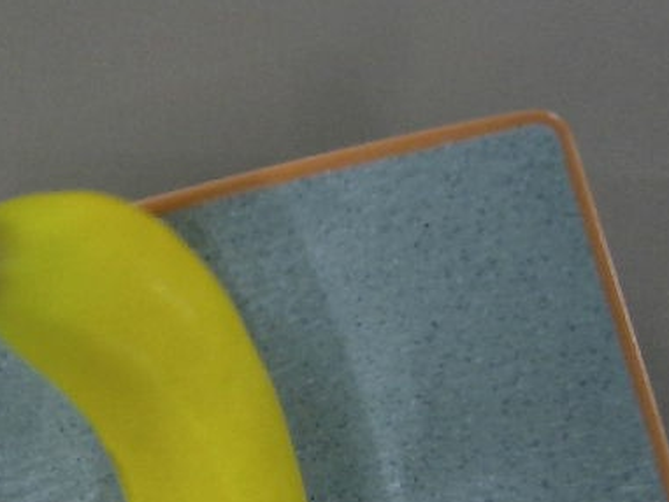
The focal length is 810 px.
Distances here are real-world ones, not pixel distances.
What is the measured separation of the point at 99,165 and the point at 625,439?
16.9cm

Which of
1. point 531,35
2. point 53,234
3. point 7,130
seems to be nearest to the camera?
point 53,234

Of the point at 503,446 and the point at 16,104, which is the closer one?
the point at 503,446

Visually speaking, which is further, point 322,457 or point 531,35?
point 531,35

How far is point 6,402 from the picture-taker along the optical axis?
0.190m

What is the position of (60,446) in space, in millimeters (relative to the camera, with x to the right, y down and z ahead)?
(-65, 47, 191)

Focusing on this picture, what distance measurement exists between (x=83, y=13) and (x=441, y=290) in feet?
0.475

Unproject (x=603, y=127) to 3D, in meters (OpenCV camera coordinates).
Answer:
(0.087, -0.040, 0.270)

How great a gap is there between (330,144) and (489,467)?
11.2cm

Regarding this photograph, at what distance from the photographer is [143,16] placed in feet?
0.845

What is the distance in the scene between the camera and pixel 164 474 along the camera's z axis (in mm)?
177

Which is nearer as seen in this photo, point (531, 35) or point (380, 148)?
point (380, 148)

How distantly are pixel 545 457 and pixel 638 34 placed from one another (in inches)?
5.85

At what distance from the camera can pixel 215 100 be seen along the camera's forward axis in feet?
0.845

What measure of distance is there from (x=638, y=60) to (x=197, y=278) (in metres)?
0.178

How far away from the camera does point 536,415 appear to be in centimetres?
20.5

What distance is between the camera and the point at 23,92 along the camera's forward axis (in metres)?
0.251

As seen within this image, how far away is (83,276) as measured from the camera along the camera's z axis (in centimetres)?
15.5

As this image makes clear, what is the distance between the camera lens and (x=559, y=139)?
0.198 m

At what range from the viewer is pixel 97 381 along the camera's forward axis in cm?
16.7

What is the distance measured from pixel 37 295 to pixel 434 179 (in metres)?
0.097

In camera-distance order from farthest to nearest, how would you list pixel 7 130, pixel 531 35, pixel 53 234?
pixel 531 35 → pixel 7 130 → pixel 53 234

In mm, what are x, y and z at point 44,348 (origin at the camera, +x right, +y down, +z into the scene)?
(-59, 20, 163)
